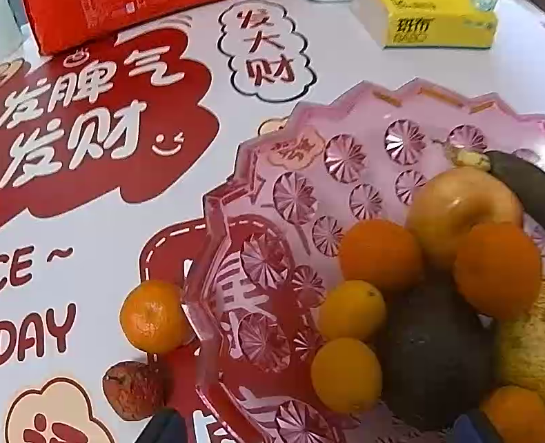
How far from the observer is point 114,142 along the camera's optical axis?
0.33 metres

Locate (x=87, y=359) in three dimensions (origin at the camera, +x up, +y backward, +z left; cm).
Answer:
(-7.6, -22.3, 11.0)

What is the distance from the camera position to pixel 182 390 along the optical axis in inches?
8.28

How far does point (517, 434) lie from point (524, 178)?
14.2cm

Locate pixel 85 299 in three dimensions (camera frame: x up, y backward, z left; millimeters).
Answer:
(-44, -246, 118)

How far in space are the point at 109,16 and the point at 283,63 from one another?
222mm

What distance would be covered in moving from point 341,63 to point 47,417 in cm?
36.9

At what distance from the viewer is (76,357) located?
0.734ft

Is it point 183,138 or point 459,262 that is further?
point 183,138

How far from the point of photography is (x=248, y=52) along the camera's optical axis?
0.40m

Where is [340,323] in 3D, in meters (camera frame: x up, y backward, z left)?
(-0.046, -0.187, -0.031)

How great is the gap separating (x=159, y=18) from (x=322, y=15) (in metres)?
0.19

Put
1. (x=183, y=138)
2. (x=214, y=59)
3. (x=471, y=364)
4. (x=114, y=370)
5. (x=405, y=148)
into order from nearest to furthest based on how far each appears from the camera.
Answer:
(x=471, y=364) → (x=114, y=370) → (x=405, y=148) → (x=183, y=138) → (x=214, y=59)

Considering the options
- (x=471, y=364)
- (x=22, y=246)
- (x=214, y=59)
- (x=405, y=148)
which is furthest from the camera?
(x=214, y=59)

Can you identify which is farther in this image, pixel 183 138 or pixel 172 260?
pixel 183 138

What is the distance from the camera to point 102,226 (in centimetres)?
27.9

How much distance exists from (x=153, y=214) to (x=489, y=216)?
0.21 meters

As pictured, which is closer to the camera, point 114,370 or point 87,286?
point 114,370

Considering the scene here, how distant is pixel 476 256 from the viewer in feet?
0.56

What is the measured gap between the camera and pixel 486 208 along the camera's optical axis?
0.20 m

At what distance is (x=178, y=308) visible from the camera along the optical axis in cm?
21.0

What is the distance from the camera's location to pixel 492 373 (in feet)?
0.54
